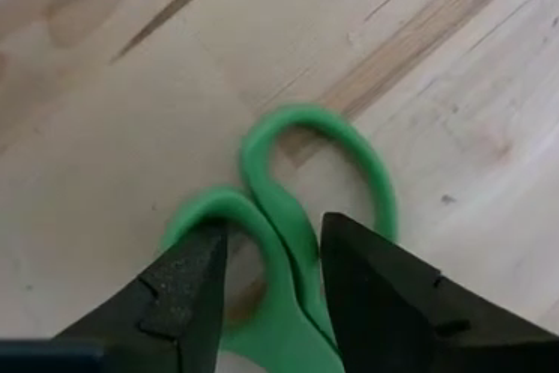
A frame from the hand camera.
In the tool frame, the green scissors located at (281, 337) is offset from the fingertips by 0 cm right, 3 cm down and 0 cm back.
